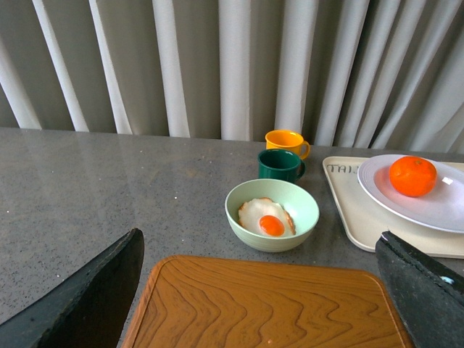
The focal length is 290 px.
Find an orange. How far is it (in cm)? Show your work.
Position in the image: (413, 174)
Opposite edges: (413, 156), (413, 196)
Size in pixels = 196 - 156 = 40 px
Actual size ≈ 7.2 cm
Depth = focal length × actual size / size in pixels = 290 × 7.2 / 40 = 52.2 cm
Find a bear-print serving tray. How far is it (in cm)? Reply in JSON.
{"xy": [366, 219], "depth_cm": 47.3}
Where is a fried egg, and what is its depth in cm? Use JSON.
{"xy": [263, 217], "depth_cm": 43.4}
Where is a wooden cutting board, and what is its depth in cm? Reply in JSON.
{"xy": [208, 302], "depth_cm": 32.9}
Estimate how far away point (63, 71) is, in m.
0.643
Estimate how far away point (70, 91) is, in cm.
67.4
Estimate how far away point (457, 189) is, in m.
0.527
